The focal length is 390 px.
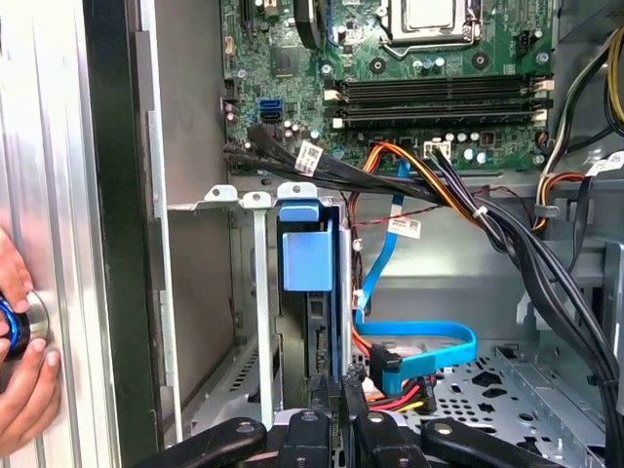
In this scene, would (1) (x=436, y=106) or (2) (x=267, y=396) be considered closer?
(2) (x=267, y=396)

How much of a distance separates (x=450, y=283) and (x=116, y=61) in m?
0.278

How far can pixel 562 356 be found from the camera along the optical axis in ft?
0.898

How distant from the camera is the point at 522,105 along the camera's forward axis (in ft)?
0.902

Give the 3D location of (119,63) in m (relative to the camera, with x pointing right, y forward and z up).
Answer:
(-0.076, 0.152, 0.070)

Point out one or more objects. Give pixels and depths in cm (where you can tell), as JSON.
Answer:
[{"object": "disk", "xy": [307, 255], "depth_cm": 17.0}, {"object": "blue data cable", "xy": [419, 366]}]

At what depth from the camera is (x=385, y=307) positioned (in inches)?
12.93

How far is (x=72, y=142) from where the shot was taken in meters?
0.344

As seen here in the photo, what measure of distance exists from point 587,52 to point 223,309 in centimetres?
33.4

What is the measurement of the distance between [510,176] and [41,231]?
0.413 metres

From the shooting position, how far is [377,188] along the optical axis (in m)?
0.246

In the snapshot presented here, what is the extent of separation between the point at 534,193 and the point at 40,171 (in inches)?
16.66

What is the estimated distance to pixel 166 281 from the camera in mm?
168

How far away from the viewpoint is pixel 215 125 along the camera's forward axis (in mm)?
291

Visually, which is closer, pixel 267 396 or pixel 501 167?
pixel 267 396

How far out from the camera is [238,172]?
0.307m

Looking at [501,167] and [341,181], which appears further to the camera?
[501,167]

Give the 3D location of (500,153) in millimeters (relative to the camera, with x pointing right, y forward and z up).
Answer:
(142, 288, 64)
